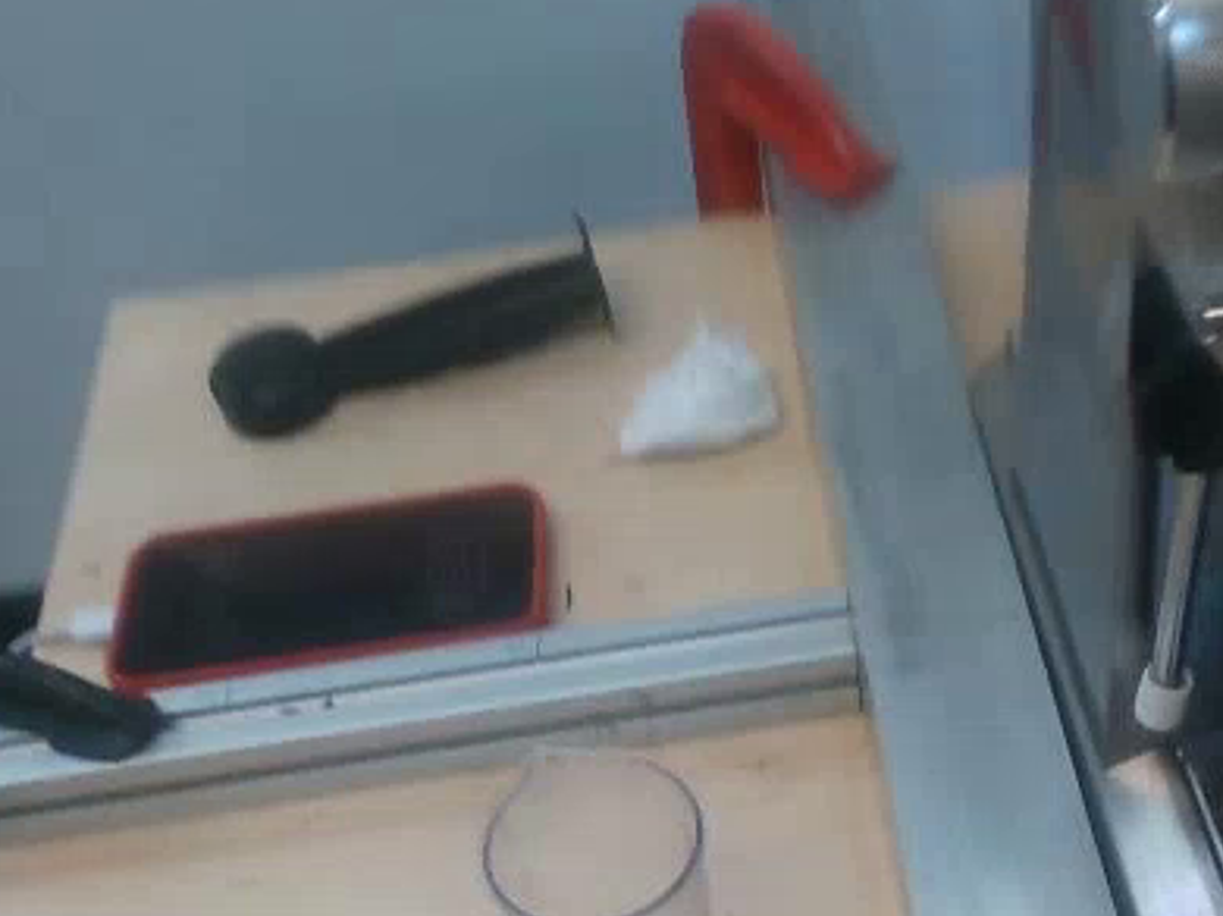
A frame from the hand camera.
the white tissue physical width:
2.1 inches
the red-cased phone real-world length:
6.0 inches
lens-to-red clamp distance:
29.2 inches
